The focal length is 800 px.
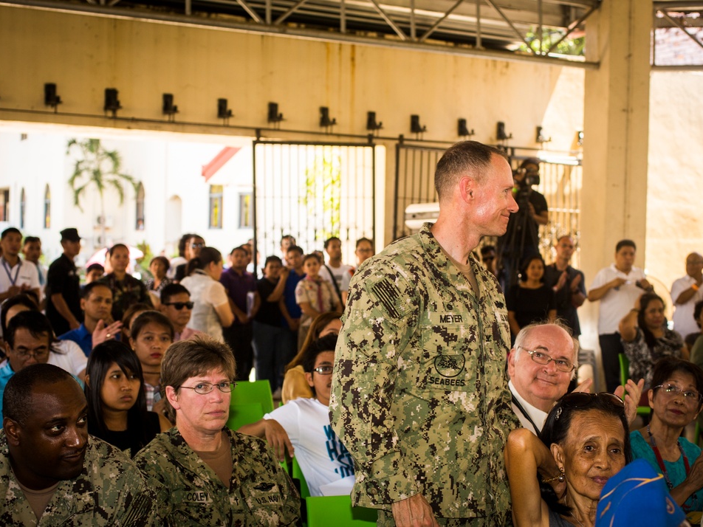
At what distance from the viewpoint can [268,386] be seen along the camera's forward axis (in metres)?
4.45

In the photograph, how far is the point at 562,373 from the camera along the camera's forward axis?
2.87 m

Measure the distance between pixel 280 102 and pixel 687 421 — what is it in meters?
7.15

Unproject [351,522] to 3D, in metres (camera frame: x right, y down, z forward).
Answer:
(0.00, 0.84, 2.59)

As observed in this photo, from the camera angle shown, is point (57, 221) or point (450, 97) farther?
point (57, 221)

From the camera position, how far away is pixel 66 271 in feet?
21.3

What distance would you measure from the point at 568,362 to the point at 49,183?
73.2ft

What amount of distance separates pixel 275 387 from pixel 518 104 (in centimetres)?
570

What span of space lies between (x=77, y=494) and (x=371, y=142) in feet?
27.1

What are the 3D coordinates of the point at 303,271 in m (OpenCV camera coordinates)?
(-0.47, 0.08, 7.91)

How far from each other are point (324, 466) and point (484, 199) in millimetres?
1719

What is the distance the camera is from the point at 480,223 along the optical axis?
2.15 metres

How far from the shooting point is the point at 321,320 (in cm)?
442

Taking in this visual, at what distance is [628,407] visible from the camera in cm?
285

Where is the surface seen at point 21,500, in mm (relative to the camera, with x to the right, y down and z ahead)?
(-833, 596, 2024)

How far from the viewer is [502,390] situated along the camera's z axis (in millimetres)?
2257

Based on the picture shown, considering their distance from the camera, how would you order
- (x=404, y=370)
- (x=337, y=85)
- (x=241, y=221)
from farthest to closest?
(x=241, y=221) → (x=337, y=85) → (x=404, y=370)

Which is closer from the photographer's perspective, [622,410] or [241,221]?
[622,410]

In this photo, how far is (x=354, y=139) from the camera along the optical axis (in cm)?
998

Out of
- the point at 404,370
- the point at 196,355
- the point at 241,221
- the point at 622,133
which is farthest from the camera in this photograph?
the point at 241,221

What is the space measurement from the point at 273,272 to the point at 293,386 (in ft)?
13.2

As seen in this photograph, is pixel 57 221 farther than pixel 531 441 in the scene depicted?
Yes

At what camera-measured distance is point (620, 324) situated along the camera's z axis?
6.34m
